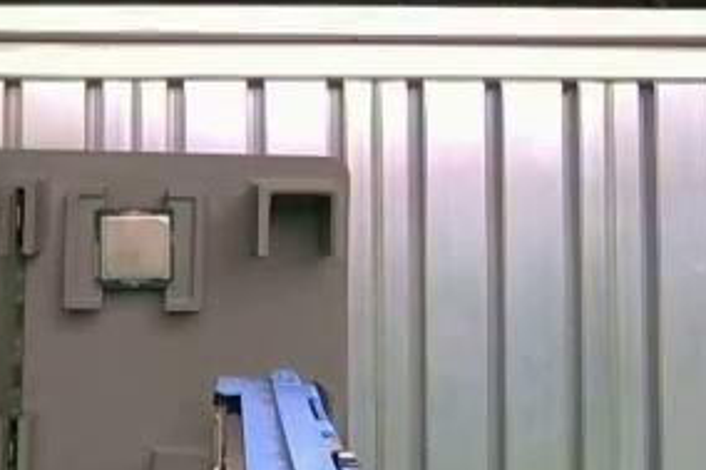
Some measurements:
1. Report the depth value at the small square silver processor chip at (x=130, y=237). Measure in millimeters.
Approximately 459 millimeters
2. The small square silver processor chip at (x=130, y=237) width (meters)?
Approximately 0.034 meters
